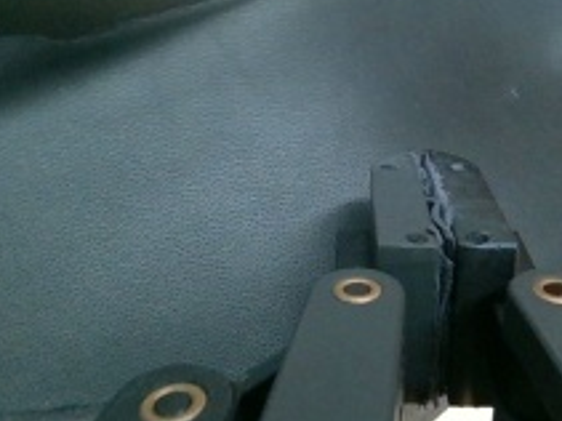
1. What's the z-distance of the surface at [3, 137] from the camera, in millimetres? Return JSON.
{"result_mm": 107}
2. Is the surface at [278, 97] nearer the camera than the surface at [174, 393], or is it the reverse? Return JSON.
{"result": "surface at [174, 393]"}
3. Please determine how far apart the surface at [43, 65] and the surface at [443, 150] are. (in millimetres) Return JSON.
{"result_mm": 76}
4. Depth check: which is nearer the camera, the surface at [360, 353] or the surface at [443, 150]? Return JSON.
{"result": "surface at [360, 353]"}
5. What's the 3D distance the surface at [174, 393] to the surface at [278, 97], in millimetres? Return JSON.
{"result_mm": 67}
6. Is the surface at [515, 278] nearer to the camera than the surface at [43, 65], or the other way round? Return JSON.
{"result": "surface at [515, 278]"}
